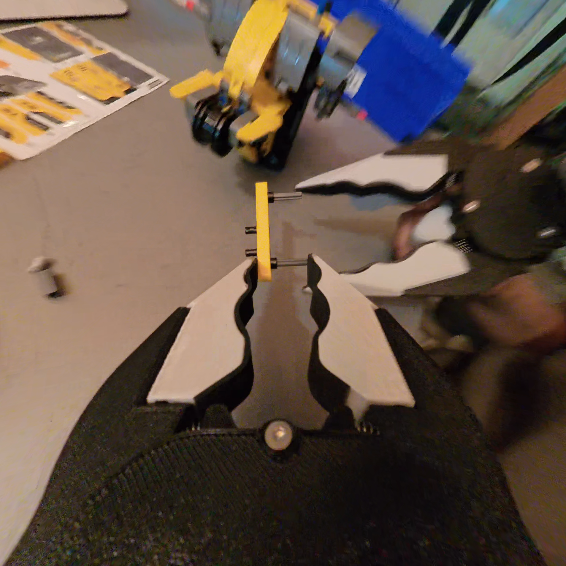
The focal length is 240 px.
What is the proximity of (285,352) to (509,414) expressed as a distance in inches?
6.82

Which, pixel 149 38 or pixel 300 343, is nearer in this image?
pixel 300 343

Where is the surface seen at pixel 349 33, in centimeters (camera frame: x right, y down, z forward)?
(4.6, -17.2, 16.6)

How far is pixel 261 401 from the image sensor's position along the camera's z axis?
15.5 cm

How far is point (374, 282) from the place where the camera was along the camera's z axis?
6.21 inches

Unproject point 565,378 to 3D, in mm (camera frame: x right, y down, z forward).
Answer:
(208, 71, 176)

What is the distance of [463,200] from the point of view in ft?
0.510

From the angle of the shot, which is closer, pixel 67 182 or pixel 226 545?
pixel 226 545

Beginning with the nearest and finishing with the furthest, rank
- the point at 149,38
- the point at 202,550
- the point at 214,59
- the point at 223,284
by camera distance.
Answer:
the point at 202,550 → the point at 223,284 → the point at 149,38 → the point at 214,59

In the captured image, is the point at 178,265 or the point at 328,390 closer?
the point at 328,390

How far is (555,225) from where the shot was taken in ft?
0.471

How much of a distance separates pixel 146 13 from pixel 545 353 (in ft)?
1.999

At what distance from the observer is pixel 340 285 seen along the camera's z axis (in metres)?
0.107

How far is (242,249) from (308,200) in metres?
0.108

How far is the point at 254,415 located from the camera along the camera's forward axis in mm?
149

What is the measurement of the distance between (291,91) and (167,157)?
0.126 m

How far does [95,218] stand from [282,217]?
0.500ft

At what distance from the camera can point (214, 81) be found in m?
0.180

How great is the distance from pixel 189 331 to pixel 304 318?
12.3cm

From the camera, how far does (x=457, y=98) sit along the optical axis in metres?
3.789

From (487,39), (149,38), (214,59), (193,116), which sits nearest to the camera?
(193,116)

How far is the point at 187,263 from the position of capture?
182 millimetres

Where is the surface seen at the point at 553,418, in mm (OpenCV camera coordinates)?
(184, 92, 162)
